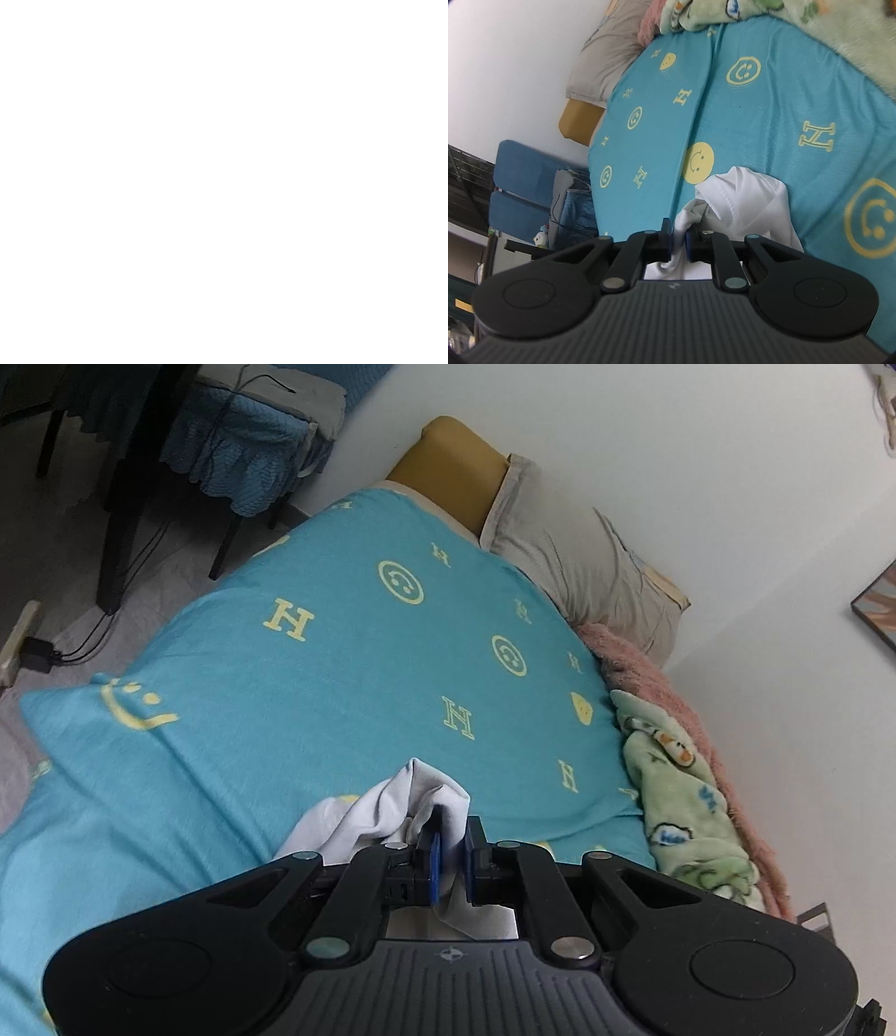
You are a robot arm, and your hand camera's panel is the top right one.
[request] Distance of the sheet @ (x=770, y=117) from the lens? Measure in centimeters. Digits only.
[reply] 26.0
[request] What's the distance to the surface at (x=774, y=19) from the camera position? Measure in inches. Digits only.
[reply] 11.4
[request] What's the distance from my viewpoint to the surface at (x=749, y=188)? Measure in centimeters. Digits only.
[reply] 20.8
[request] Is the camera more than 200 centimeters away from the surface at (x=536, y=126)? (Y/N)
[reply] N.
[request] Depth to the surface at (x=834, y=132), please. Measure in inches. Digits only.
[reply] 7.3
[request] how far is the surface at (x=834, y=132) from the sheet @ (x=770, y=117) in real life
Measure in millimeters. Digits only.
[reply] 97
